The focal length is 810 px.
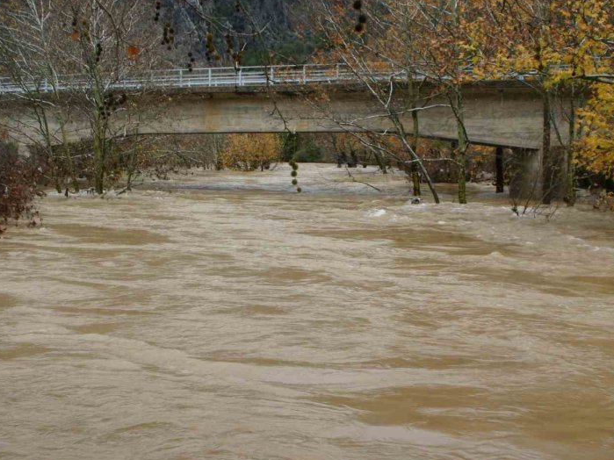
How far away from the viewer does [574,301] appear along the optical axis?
9511 millimetres

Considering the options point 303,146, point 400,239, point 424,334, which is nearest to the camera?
point 424,334

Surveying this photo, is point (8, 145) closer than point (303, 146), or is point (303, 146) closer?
point (8, 145)

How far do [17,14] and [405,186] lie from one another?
17613 millimetres

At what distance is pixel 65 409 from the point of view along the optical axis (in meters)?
5.32

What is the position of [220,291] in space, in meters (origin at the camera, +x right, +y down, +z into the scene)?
(-1.03, 0.73, 9.56)

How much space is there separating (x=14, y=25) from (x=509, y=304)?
26.6 m

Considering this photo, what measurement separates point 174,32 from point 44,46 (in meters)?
21.0

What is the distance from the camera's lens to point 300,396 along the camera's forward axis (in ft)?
18.9

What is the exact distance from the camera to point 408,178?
33.3 m

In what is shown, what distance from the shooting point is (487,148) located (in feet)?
124

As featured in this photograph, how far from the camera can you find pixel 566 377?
20.7 feet

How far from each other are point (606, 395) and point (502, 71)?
38.0 ft

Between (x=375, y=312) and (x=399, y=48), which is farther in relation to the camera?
(x=399, y=48)

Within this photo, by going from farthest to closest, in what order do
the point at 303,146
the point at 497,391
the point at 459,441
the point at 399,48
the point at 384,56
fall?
1. the point at 303,146
2. the point at 399,48
3. the point at 384,56
4. the point at 497,391
5. the point at 459,441

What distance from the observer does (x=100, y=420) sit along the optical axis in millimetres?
5130

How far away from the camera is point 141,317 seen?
812cm

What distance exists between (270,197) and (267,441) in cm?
2439

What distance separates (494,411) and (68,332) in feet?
13.1

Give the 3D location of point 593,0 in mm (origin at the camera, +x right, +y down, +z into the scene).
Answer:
(5419, -4350, 15531)

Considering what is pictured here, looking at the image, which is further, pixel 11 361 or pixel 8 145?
pixel 8 145

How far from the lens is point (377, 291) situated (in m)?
9.93

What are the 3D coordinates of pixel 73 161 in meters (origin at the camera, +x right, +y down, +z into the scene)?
(-9.08, -2.64, 31.31)
